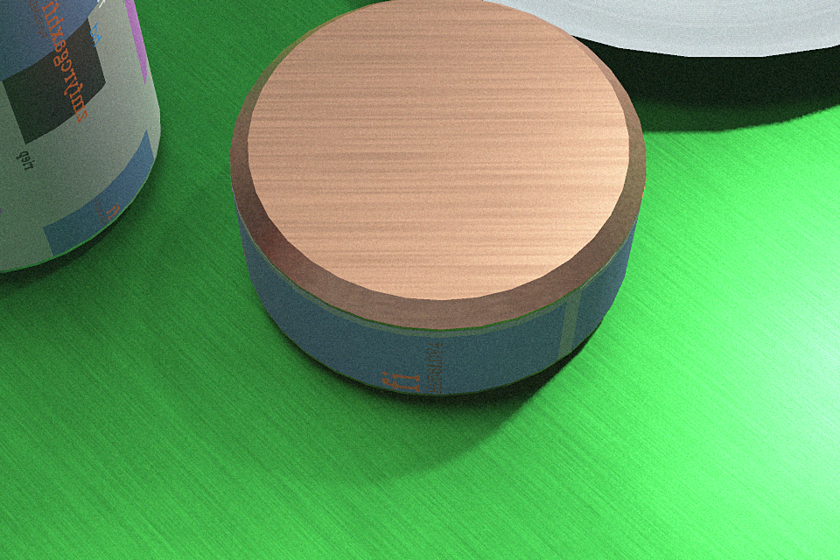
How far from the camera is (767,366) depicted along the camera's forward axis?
306mm

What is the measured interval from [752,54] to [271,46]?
11.4 centimetres

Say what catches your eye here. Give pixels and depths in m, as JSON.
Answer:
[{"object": "can", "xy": [437, 193], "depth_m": 0.287}]

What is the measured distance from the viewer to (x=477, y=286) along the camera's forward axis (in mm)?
275

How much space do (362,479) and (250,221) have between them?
0.184 ft

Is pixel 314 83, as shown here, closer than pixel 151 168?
Yes

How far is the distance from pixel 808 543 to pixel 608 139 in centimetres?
8.9

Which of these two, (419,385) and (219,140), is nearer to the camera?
(419,385)

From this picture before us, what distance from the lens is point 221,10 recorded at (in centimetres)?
36.0

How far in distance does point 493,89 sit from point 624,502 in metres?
0.088

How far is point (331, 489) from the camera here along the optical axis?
0.291m

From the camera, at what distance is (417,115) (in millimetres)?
298

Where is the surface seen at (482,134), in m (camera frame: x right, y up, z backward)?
(0.013, 0.029, -0.295)

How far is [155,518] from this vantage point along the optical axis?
0.944ft

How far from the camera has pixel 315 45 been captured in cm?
30.8

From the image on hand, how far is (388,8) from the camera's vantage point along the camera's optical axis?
31.3 centimetres

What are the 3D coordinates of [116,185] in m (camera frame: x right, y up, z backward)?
(-0.065, 0.020, -0.314)

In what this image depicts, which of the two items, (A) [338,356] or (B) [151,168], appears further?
(B) [151,168]
